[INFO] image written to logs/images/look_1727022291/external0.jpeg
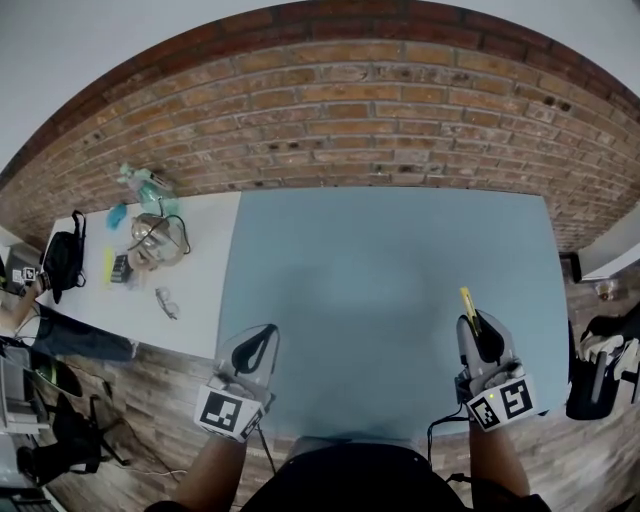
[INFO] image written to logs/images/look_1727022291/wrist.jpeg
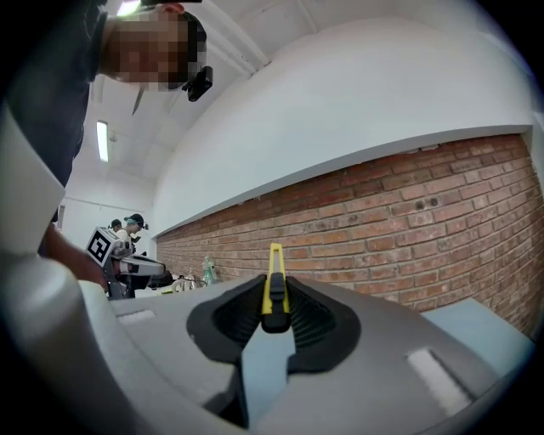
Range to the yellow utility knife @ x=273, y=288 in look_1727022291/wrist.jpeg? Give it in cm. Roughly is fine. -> 10 centimeters.
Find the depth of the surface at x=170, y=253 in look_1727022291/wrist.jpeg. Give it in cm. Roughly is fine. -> 174 centimeters.
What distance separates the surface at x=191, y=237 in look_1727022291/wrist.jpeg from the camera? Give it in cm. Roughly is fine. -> 126 centimeters.
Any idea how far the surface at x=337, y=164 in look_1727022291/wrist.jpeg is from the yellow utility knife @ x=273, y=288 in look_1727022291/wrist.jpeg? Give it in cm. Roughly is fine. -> 51 centimeters.
